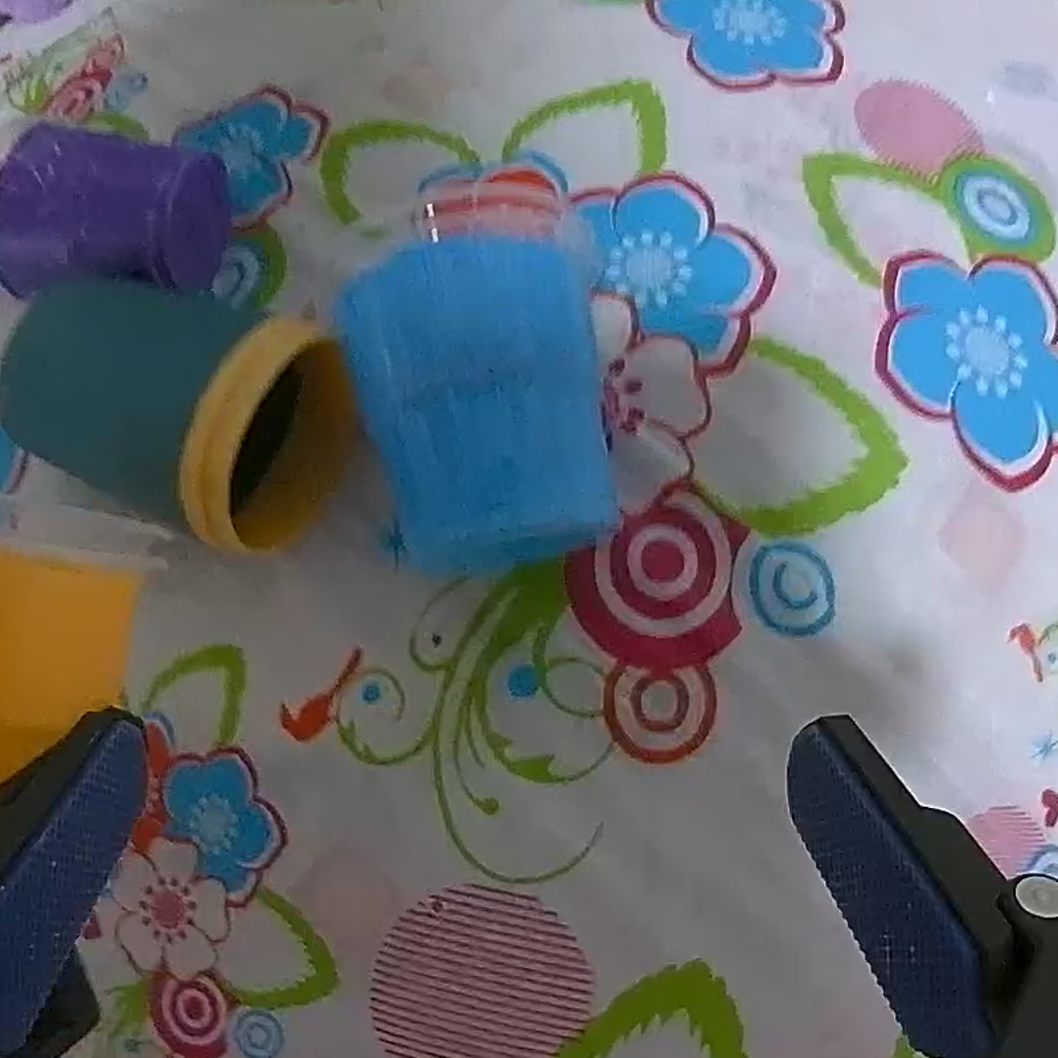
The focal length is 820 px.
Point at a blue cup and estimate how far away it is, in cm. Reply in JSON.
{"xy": [468, 339], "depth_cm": 18.3}
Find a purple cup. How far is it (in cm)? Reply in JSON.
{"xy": [86, 201], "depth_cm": 24.0}
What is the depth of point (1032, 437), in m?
0.206
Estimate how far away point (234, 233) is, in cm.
29.1
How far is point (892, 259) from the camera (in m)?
0.236
